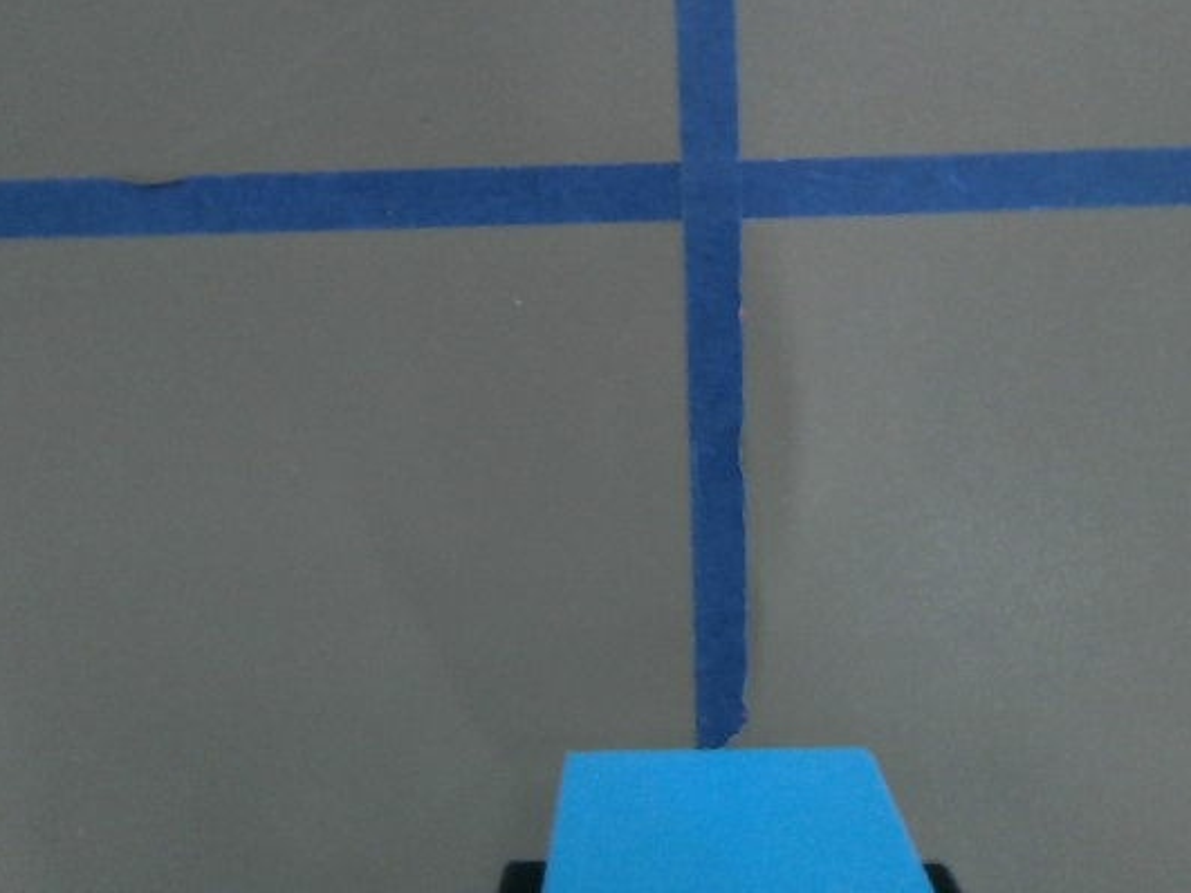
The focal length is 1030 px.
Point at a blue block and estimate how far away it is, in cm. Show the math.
Pixel: (647, 820)
Edges: (557, 821), (900, 821)
Size in pixels = 900 - 557 = 343 px
Real size: about 4.8 cm
Distance = focal length * real size / size in pixels = 1030 * 4.8 / 343 = 14.4 cm
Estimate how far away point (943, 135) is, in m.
0.181
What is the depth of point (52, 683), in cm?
19.6
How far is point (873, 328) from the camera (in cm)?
18.7
